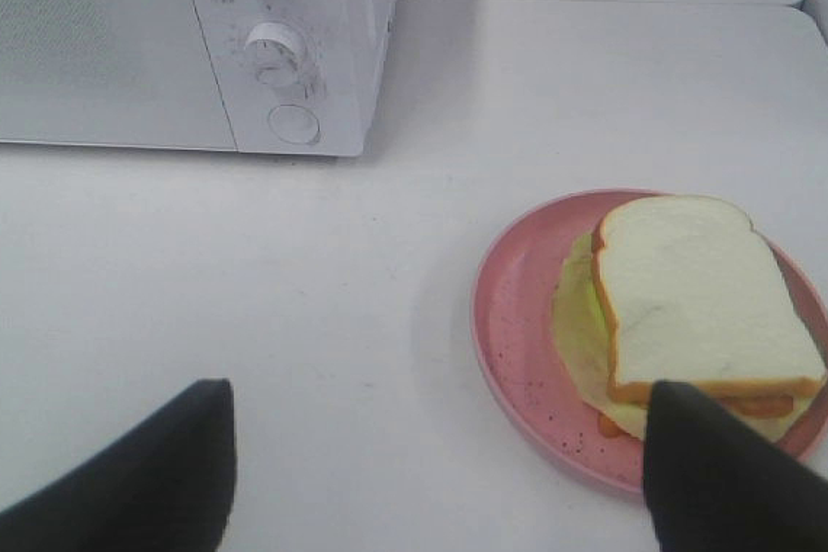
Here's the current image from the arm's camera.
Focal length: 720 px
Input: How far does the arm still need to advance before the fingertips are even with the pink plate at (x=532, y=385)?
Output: 26.4 centimetres
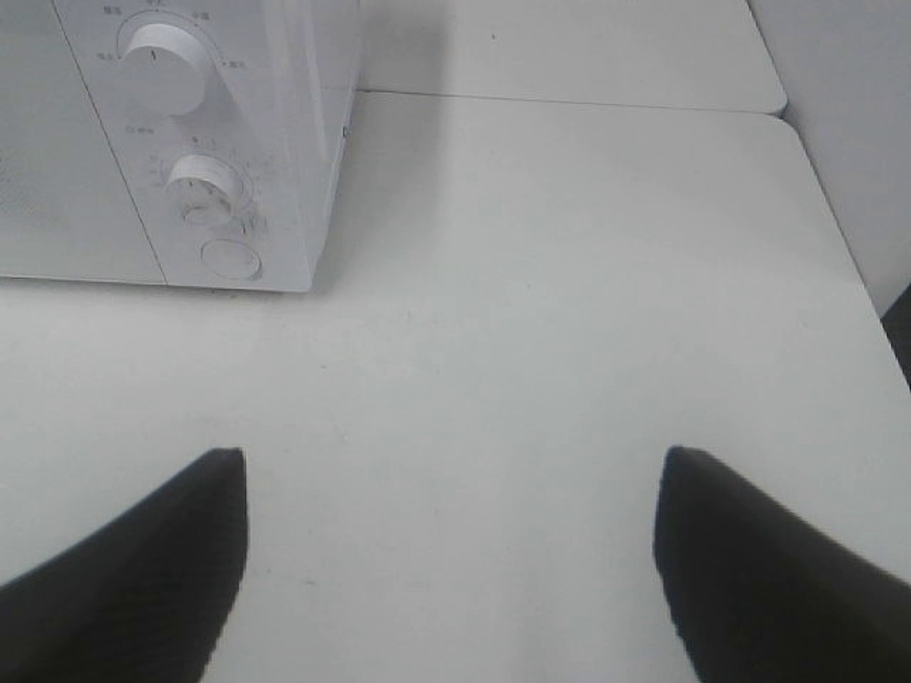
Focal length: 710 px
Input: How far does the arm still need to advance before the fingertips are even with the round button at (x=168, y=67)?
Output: 23.6 centimetres
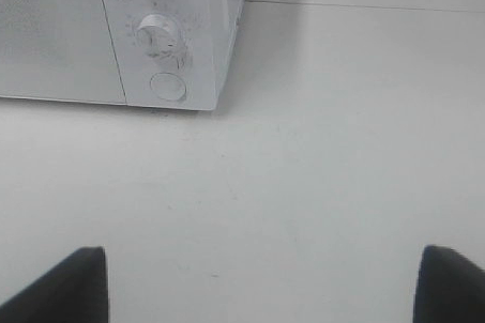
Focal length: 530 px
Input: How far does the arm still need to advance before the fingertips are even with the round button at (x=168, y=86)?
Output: 41.3 centimetres
